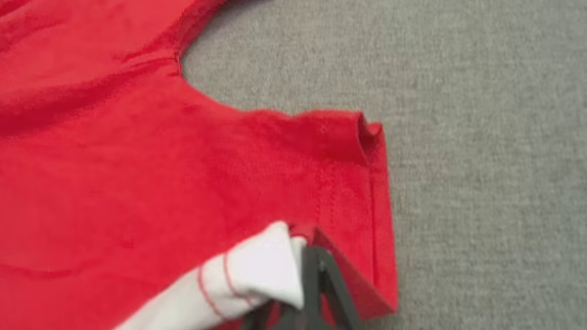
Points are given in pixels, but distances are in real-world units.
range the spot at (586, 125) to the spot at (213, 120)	0.129 meters
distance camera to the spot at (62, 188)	0.191 meters
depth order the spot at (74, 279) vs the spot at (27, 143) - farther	The spot at (27, 143)
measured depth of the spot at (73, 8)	0.259 meters
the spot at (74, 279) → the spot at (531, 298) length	0.143 meters
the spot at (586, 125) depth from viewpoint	0.170 meters
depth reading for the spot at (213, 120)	0.191 meters
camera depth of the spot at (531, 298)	0.138 meters
